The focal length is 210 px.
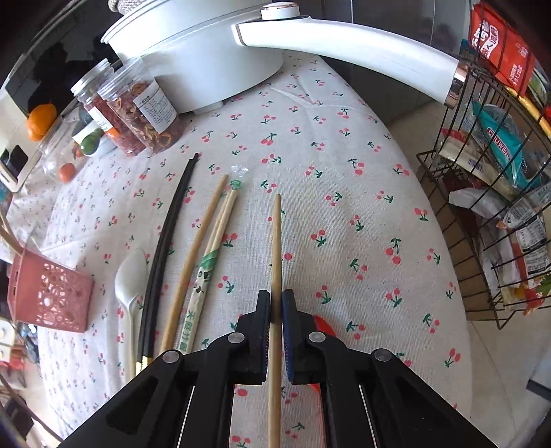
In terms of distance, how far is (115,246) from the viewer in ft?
0.581

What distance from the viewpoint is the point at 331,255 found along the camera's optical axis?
137 millimetres

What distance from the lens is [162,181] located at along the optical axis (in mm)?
193

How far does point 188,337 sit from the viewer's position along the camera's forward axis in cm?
13.0

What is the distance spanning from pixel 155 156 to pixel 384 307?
0.913ft

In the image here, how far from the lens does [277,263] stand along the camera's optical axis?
0.127 meters

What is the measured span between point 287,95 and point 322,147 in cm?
10.4

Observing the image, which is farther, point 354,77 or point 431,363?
point 354,77

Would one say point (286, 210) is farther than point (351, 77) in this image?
No

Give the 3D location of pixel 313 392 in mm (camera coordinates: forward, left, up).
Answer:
(107, -23, -92)

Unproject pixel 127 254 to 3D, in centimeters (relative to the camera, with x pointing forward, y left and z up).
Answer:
(17.0, 14.6, -1.1)

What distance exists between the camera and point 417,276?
0.390 feet

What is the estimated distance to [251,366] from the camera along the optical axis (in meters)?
0.068

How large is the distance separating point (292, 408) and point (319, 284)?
85 mm

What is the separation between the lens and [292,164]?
0.560 ft

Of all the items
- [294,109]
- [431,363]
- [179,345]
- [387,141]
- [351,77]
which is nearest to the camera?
[431,363]

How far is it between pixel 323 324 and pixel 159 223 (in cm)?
16.2
